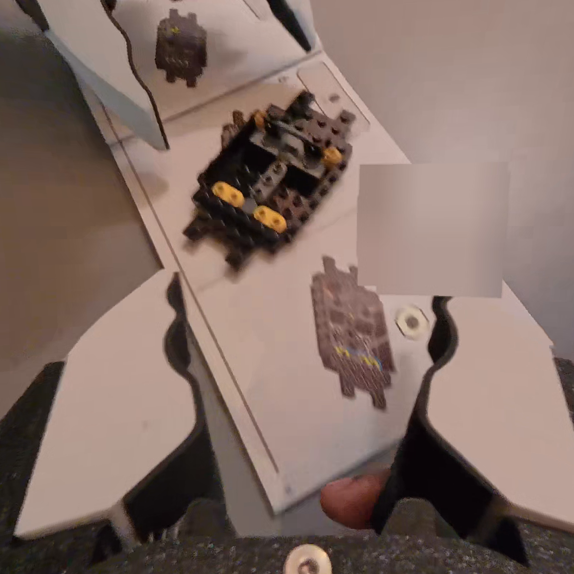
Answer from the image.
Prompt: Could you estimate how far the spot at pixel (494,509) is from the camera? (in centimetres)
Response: 5.8 cm

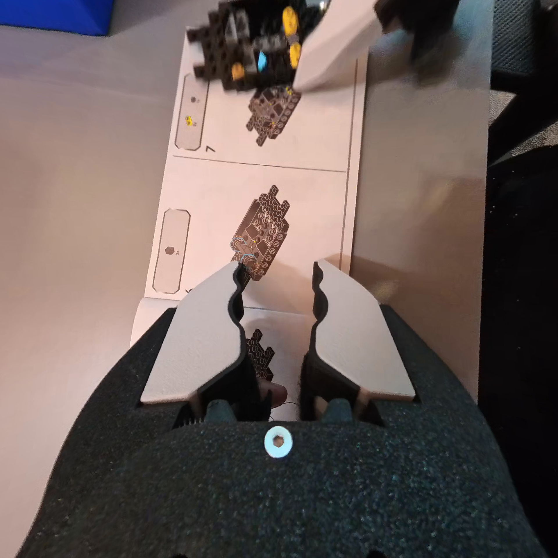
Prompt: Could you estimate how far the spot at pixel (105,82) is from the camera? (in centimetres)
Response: 16.5 cm

